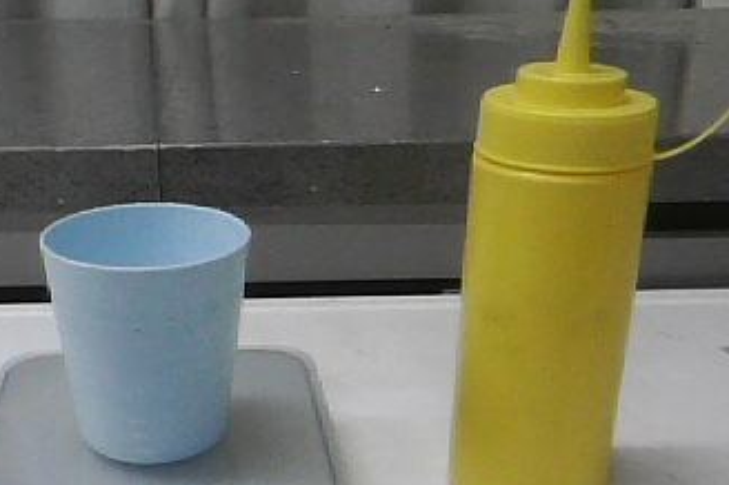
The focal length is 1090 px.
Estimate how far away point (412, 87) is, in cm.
124.2
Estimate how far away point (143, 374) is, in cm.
38.3
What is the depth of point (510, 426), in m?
0.420
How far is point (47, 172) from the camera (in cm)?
62.8
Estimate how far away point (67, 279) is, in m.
0.376
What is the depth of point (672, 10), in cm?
119.7
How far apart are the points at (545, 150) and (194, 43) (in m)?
0.892
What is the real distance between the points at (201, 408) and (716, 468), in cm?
23.5
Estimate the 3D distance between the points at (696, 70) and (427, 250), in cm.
74.9
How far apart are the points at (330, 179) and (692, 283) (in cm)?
23.9
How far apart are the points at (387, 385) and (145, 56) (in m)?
0.777
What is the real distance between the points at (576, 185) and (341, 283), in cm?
30.1
